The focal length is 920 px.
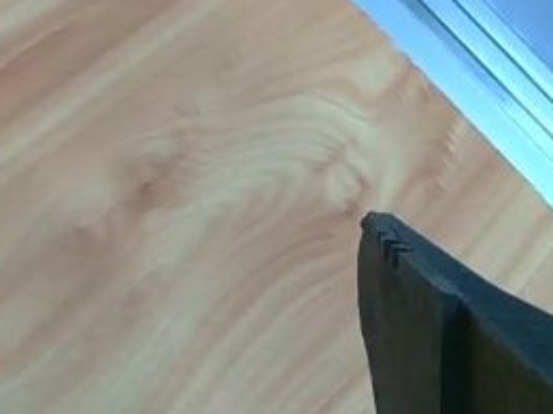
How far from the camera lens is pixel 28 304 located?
24.3 centimetres

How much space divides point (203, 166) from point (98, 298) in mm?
50

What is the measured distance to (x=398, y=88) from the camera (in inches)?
11.91

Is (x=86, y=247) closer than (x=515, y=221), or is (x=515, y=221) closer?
(x=86, y=247)

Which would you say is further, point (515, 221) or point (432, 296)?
point (515, 221)

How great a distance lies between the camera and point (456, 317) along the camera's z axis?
10.3 centimetres

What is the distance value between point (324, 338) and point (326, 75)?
0.275ft

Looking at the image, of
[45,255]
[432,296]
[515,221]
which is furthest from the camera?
[515,221]

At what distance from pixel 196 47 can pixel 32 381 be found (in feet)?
0.368

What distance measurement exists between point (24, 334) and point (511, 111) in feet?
0.641

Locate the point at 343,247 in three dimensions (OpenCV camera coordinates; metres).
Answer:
(0.019, 0.012, 0.279)

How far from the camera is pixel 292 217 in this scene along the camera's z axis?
27.7cm

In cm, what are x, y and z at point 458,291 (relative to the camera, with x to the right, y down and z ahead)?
(2.1, 1.0, 11.2)

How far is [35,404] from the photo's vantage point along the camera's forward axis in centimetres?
23.7

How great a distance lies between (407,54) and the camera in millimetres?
311

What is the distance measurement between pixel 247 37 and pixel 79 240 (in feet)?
0.284

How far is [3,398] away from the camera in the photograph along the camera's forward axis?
0.769 feet

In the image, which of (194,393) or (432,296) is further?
(194,393)

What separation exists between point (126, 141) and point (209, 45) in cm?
4.3

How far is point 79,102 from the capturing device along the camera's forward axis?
0.264 metres

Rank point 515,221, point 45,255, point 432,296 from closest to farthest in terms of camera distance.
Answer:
point 432,296 → point 45,255 → point 515,221

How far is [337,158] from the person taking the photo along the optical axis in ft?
0.943

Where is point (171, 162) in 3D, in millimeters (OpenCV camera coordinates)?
(-31, -13, 269)
